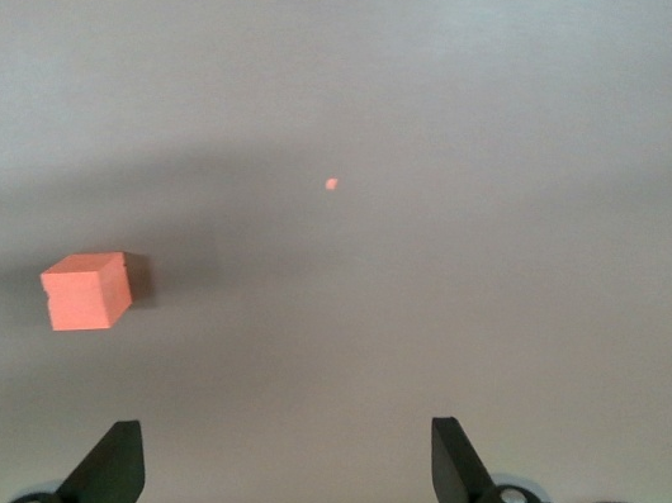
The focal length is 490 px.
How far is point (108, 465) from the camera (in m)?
0.125
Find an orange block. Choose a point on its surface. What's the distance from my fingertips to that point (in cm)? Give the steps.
Where the fingertips would meet: at (287, 425), depth ≈ 16.4 cm
Orange block: at (86, 289), depth ≈ 47.5 cm
Ahead = object depth - fingertip depth = 47.5 - 16.4 = 31.1 cm
Right of the fingertips ≈ -21.6 cm
Down from the fingertips ≈ -1.8 cm
Straight-line distance = sqrt(ahead^2 + right^2 + down^2) = sqrt(31.1^2 + (-21.6)^2 + (-1.8)^2) = 37.9 cm
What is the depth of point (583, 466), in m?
0.595
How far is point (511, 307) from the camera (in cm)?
53.4
